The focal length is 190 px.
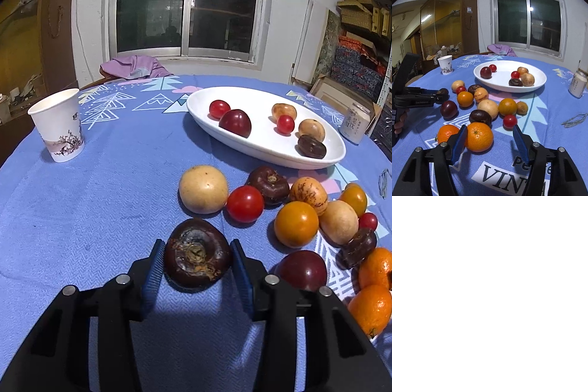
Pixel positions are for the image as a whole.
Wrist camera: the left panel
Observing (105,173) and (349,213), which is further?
(105,173)

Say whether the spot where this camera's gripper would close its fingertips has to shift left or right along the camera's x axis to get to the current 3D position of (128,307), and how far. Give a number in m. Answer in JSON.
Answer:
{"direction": "left", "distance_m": 0.028}

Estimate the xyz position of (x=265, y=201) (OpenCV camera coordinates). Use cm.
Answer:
(6.2, 0.5, 15.7)

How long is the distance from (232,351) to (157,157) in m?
0.20

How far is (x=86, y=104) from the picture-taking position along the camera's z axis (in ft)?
1.10

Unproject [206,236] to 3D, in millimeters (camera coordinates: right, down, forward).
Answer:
(6, 25, 111)

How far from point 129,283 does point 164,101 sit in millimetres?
346

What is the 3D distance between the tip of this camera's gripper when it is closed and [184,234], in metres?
0.02

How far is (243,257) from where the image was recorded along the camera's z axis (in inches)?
3.79

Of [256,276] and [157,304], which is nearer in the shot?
[256,276]

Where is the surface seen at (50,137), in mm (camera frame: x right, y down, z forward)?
(-177, -71, 166)

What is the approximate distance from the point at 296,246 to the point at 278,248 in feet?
0.06

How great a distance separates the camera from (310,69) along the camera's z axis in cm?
106.6

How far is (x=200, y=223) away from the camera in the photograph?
0.12 meters

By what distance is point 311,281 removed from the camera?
0.09 m

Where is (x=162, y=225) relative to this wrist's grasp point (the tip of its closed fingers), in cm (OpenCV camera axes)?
(-2.7, -1.3, 1.6)

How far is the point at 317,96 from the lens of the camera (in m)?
1.11

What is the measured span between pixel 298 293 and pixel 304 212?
70 mm

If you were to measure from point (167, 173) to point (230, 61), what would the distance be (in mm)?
1345

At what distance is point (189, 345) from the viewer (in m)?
0.09

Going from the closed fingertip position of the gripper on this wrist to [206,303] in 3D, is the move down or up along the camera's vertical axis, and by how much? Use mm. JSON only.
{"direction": "down", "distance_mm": 34}

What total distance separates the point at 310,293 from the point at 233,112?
0.642 ft

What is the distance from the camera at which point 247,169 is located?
20.0 centimetres

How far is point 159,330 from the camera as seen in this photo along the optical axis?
92 millimetres

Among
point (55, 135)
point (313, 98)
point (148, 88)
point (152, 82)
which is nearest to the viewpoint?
point (55, 135)

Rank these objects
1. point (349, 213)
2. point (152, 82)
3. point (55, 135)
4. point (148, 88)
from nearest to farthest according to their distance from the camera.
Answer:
1. point (349, 213)
2. point (55, 135)
3. point (148, 88)
4. point (152, 82)

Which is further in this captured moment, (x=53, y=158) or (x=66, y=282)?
(x=53, y=158)
